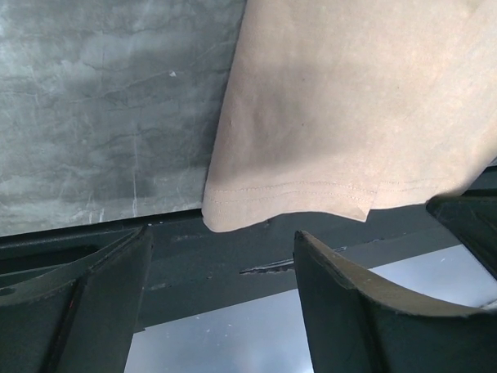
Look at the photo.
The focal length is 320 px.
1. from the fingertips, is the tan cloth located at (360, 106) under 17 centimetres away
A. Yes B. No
A
